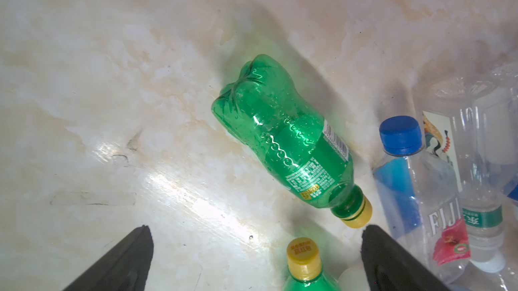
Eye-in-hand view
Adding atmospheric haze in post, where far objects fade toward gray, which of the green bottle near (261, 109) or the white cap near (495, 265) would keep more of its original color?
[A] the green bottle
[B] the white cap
A
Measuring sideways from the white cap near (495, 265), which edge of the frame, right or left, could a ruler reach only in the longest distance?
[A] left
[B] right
A
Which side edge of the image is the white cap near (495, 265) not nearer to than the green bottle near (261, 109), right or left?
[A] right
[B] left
B
